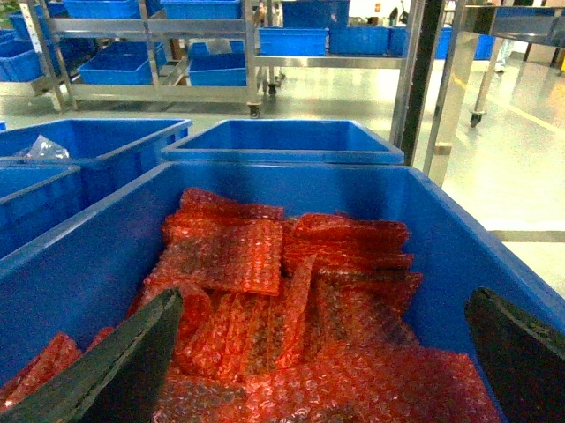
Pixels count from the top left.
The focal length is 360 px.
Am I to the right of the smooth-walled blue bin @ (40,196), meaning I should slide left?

yes

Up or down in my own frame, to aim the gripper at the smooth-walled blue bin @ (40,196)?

down

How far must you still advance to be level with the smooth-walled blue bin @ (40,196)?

288 millimetres

